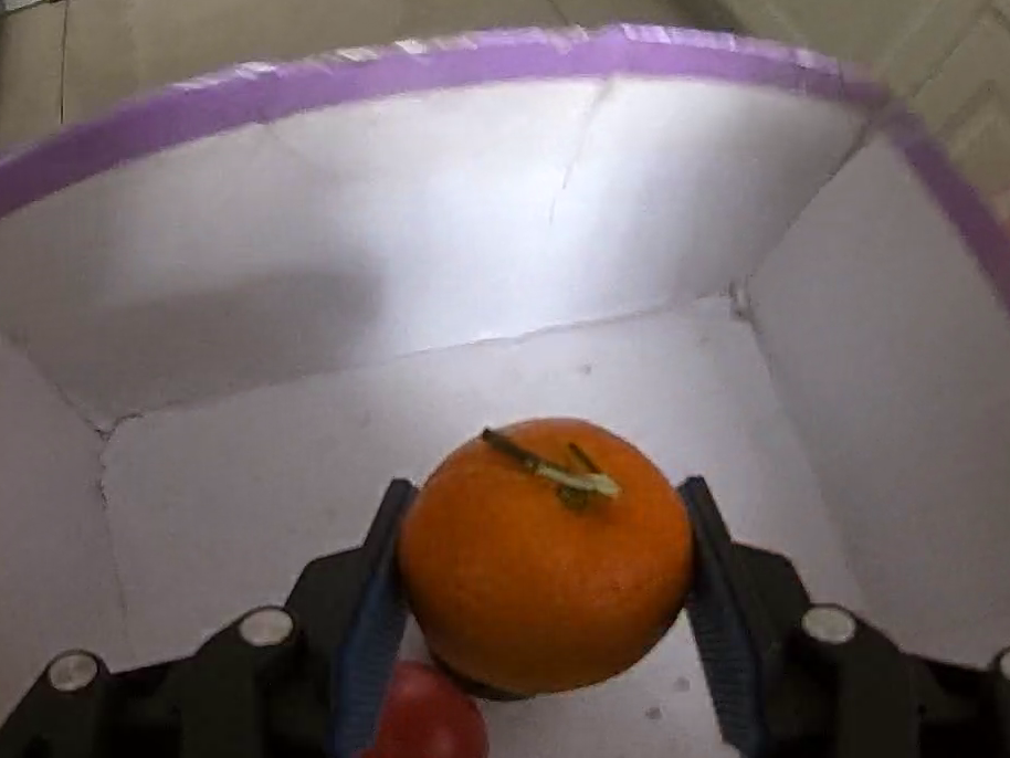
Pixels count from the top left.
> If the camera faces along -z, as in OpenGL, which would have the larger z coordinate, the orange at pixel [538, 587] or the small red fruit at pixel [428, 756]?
the orange
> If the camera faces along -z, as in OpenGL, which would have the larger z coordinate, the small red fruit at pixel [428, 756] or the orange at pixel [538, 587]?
the orange
